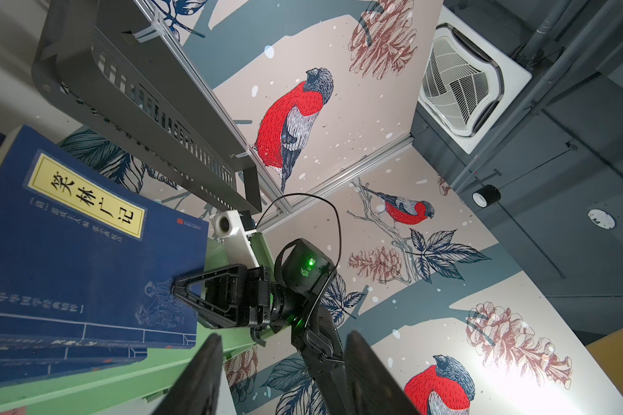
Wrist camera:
Prompt: If the wrist turned the camera away from the angled navy book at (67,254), would it be turning left or right?
Options: right | left
Response: right

Prompt: In the camera's view, which way, right or left, should the angled navy book be pushed to move it toward the gripper?
Options: right | left
Response: right

